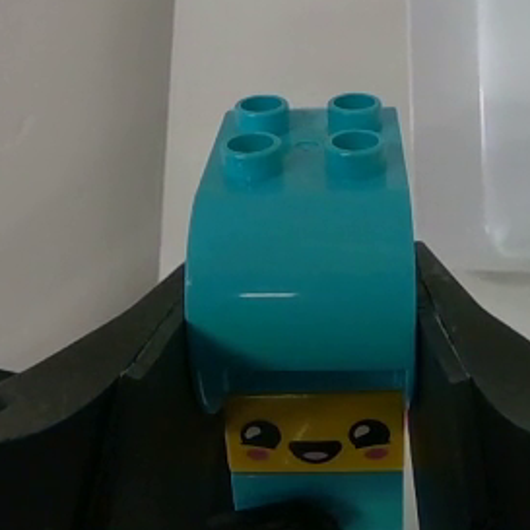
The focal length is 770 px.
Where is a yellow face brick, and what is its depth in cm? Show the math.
Position in the image: (311, 433)
Edges: (225, 435), (402, 431)
Apparent span = √((402 − 225)² + (435 − 431)²) = 177 px
Actual span ≈ 2.8 cm
Depth = focal length × actual span ÷ apparent span = 770 × 2.8 ÷ 177 = 12.2 cm
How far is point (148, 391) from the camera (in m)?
0.083
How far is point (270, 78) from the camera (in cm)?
51.3
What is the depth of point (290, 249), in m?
0.110
